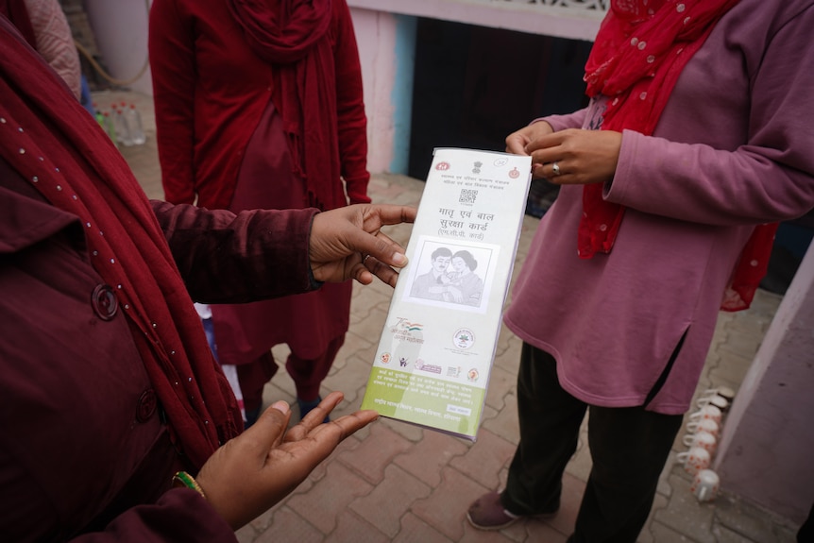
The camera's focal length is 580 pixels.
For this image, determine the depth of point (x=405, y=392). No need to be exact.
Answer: 54 cm
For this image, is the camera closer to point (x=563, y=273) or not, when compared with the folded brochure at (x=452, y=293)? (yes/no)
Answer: no
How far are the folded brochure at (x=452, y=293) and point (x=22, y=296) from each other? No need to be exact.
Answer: 35 cm
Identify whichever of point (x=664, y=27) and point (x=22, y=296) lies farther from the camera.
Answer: point (x=664, y=27)
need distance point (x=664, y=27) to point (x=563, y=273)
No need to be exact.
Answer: 29 cm
